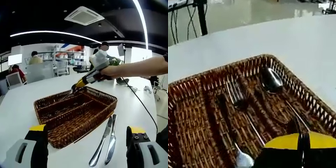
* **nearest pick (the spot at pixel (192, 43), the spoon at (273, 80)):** spoon at (273, 80)
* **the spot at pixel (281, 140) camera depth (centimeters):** 10.1
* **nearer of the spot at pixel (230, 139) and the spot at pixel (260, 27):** spot at pixel (230, 139)
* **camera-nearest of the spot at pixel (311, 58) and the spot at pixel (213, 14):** spot at pixel (311, 58)
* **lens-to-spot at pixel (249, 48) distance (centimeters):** 45.1
